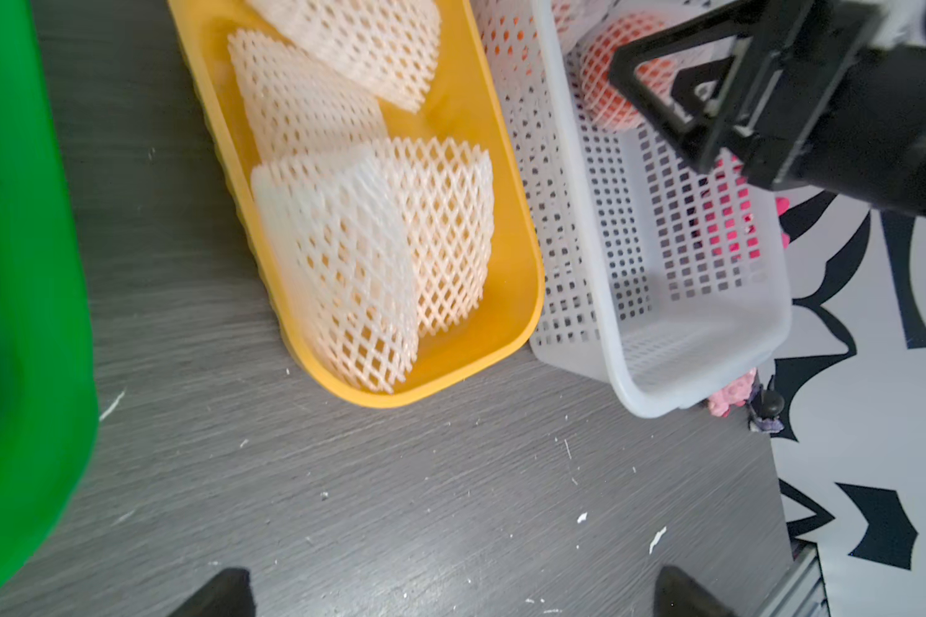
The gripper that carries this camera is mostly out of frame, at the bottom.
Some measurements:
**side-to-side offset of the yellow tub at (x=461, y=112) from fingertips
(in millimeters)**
Just about 13 millimeters to the right.

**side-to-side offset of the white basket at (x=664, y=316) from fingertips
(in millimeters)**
Just about 227 millimeters to the right.

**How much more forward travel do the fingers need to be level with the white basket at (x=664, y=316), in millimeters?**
333 millimeters forward.

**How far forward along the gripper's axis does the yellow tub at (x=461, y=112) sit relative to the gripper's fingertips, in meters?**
Something like 0.23 meters.

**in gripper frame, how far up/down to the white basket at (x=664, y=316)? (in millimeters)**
The gripper should go 68 millimeters down.

